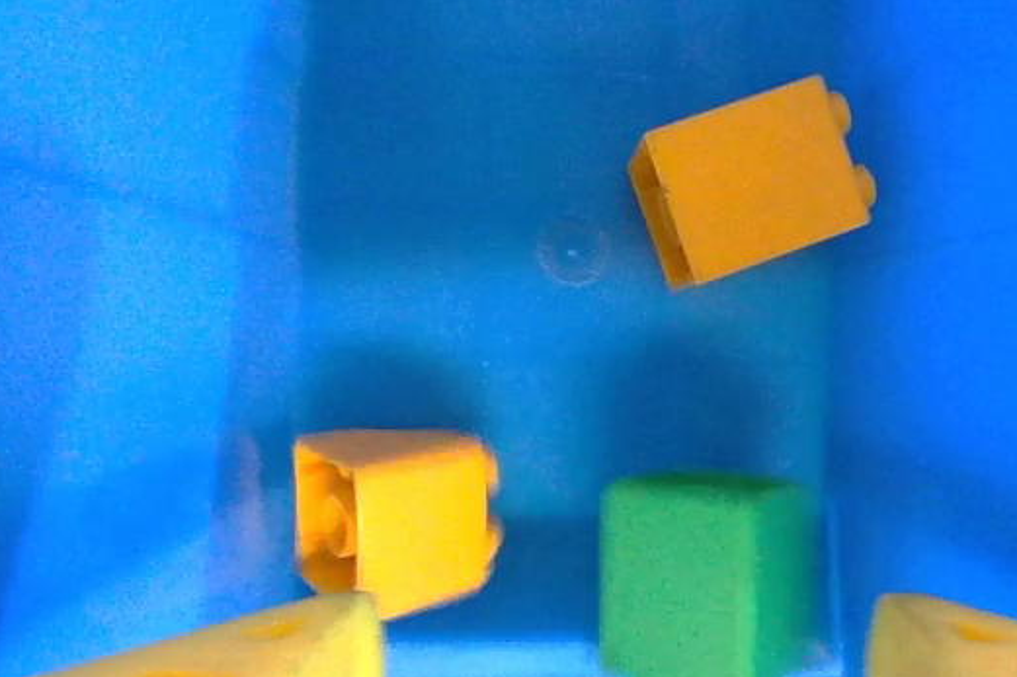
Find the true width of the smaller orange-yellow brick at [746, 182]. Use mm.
31 millimetres

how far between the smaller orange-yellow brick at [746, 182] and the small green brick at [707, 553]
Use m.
0.072 metres

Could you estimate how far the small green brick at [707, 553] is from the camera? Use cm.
14.1 centimetres

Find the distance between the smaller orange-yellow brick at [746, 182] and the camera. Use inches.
6.0 inches

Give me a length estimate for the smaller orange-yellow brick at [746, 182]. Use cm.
4.7 centimetres

